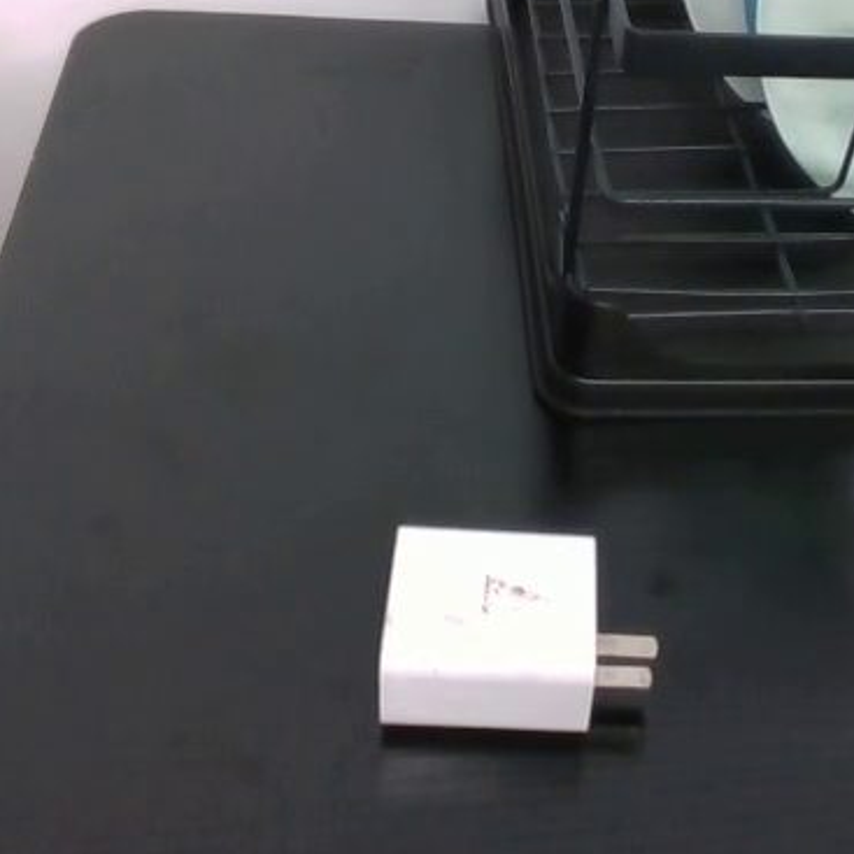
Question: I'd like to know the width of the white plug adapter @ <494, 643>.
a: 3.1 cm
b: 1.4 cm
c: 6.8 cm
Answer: c

